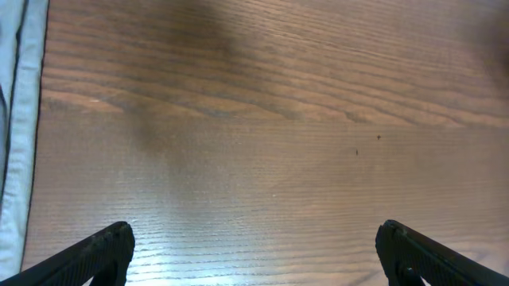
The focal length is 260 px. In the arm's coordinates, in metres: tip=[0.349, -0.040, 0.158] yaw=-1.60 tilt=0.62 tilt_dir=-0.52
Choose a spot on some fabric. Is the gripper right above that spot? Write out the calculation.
Fabric: pixel (24, 14)
Where the gripper would land: (201, 190)
Error right in the image ≈ -0.148 m
Error up in the image ≈ 0.146 m
Image right, in the arm's axes = (cos(yaw), sin(yaw)) = (cos(-1.60), sin(-1.60)) = (-0.029, -1.000)
Image up, in the arm's axes = (-sin(yaw), cos(yaw)) = (1.000, -0.029)
Move = error right × image right + error up × image up = -0.148 × (-0.029, -1.000) + 0.146 × (1.000, -0.029) = (0.150, 0.144) m
New position = tip + move = (0.349, -0.040) + (0.150, 0.144) = (0.499, 0.104) m
Distance to move = √(0.150² + 0.144²) = 0.208 m
Lined up (within 0.02 m)? 0.208 ≥ 0.02, so no
